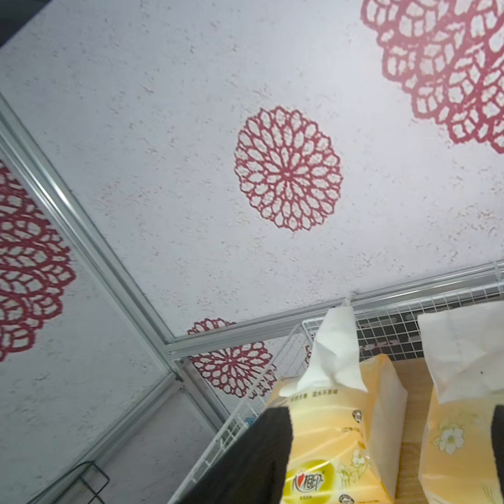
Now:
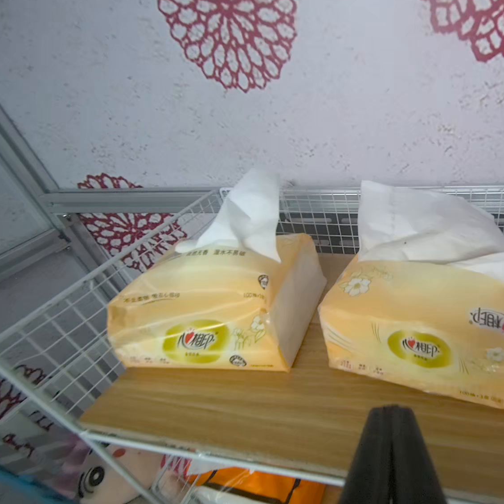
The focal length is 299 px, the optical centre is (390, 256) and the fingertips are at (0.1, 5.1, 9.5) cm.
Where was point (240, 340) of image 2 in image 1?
[345, 477]
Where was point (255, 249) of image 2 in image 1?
[345, 384]
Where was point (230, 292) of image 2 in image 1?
[330, 430]
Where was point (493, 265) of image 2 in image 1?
out of view
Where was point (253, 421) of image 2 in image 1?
out of view
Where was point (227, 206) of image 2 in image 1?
[316, 348]
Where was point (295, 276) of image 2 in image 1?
[381, 399]
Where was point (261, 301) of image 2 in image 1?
[357, 434]
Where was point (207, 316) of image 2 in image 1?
[313, 456]
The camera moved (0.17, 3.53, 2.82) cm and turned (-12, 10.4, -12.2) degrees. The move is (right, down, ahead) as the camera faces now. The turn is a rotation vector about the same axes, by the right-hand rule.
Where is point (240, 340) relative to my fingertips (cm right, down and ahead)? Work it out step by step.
In image 1: (345, 477)
Lens distortion: small, but non-square pixels can throw off triangulation
Estimated depth ~ 20.2 cm
Right of the camera ~ -10.1 cm
Down from the camera ~ 5.3 cm
Offset = (right, down, depth) - fingertips = (-10.1, 5.3, 20.2) - (0.1, 5.1, 9.5) = (-10.2, 0.2, 10.7) cm
If I closed now, would that point be between the fingertips? no
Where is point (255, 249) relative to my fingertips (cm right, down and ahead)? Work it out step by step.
In image 1: (345, 384)
Lens distortion: small, but non-square pixels can throw off triangulation
Estimated depth ~ 21.4 cm
Right of the camera = (x - centre x) * depth / focal length = (255 - 390) * 21.4 / 299 = -9.7 cm
Down from the camera = (y - centre y) * depth / focal length = (249 - 256) * 21.4 / 299 = -0.5 cm
Offset = (right, down, depth) - fingertips = (-9.7, -0.5, 21.4) - (0.1, 5.1, 9.5) = (-9.8, -5.6, 11.9) cm
If I closed now, would that point be between the fingertips? no
